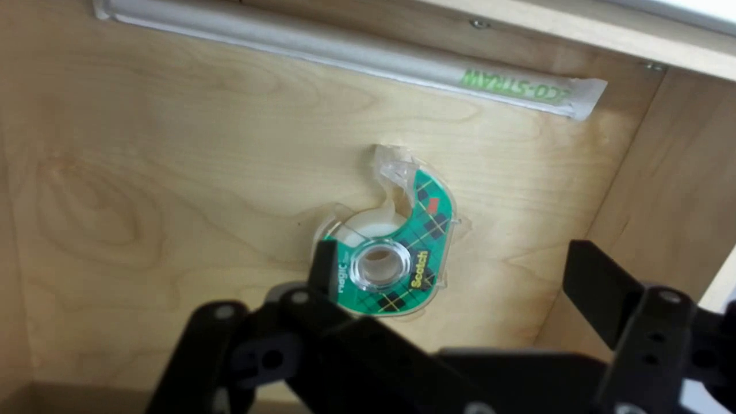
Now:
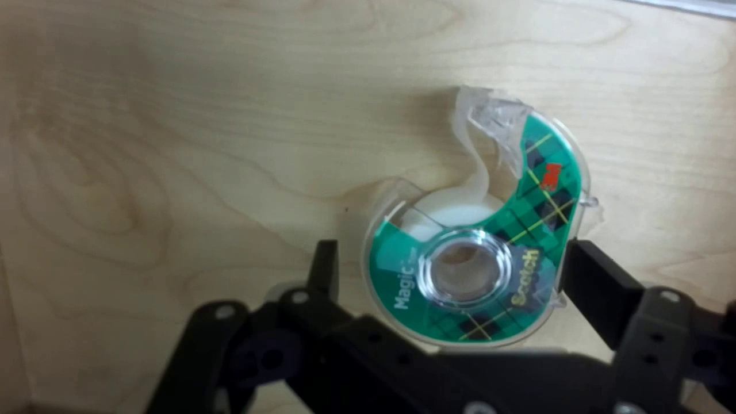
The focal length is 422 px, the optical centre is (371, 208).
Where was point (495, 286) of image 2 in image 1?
[401, 275]
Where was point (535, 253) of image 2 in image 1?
[425, 253]
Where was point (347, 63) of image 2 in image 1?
[300, 127]
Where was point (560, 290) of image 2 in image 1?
[442, 276]
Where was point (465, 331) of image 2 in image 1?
[382, 306]
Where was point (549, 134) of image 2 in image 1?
[430, 180]
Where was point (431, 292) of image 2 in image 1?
[358, 280]
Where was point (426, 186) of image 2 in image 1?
[355, 208]
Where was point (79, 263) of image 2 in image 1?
[85, 267]
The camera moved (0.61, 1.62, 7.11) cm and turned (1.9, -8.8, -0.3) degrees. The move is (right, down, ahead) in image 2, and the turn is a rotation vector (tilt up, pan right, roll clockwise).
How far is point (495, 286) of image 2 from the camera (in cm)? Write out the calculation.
In image 1: (401, 275)
Lens distortion: small
With the camera's turn undone = (401, 275) rotated by (-1.9, 8.8, 0.3) degrees = (467, 292)
Shift in x = 467 - 495 = -28 px
Pixels from centre = 467 - 371 = 96 px
Depth = (focal length × move right - pixels from centre × move ahead) / shift = (422 × 0.61 - 96 × 7.11) / (-28) = (257.42 - 682.56) / (-28) = -425.14 / (-28) = 15.2 cm
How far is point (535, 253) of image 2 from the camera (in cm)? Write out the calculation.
In image 1: (425, 253)
Lens distortion: small
With the camera's turn undone = (425, 253) rotated by (-1.9, 8.8, 0.3) degrees = (493, 269)
Shift in x = 493 - 535 = -42 px
Pixels from centre = 493 - 371 = 122 px
Depth = (focal length × move right - pixels from centre × move ahead) / shift = (422 × 0.61 - 122 × 7.11) / (-42) = (257.42 - 867.42) / (-42) = -610 / (-42) = 14.5 cm
